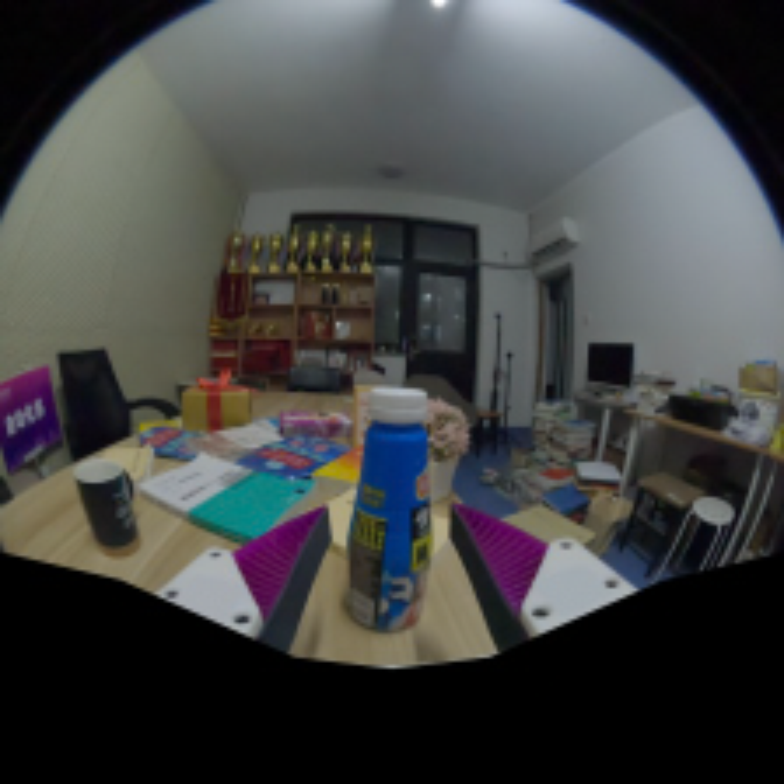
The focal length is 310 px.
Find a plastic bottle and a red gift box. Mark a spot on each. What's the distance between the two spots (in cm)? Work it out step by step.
Plastic bottle: at (393, 519), depth: about 18.6 cm
Red gift box: at (218, 404), depth: about 71.4 cm
Offset across the image: about 46.5 cm
Depth offset = 71.4 - 18.6 = 52.8 cm
Total distance = sqrt(offset across the image^2 + depth offset^2) = sqrt(46.5^2 + 52.8^2) = 70.4 cm
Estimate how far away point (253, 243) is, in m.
2.918
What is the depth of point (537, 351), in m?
3.688
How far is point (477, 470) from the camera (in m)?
2.637
